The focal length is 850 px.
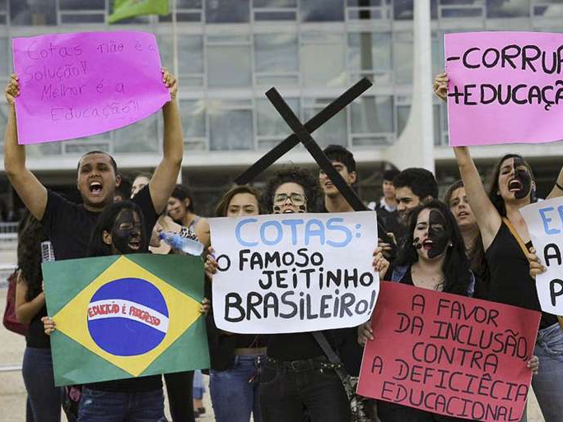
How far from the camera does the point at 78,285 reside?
12.7ft

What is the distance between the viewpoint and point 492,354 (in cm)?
403

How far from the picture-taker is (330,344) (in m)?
3.96

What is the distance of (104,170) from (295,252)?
1090 mm

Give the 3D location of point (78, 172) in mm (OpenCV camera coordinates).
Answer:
(-1038, -198, 4354)

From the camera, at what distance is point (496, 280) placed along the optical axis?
13.6 ft

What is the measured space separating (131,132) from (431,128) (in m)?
9.36

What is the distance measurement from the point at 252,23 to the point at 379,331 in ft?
78.2

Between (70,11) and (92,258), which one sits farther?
(70,11)

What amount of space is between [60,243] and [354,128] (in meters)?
23.6

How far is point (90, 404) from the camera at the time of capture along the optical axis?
3.79m

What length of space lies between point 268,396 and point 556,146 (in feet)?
84.3

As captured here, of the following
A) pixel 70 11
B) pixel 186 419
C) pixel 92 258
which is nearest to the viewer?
pixel 92 258

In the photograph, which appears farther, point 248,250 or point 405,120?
point 405,120

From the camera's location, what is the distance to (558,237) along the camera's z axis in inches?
161

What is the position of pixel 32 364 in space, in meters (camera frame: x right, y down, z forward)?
(-1.32, 0.82, 4.51)

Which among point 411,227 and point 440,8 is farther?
point 440,8

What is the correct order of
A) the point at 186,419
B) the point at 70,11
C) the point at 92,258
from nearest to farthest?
the point at 92,258, the point at 186,419, the point at 70,11

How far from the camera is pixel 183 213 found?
22.4ft

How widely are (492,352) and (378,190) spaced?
28.1 m

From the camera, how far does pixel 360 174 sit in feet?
102

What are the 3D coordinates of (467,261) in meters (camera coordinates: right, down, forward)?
(0.89, 0.24, 4.04)

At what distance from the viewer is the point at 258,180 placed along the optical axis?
28.7 meters
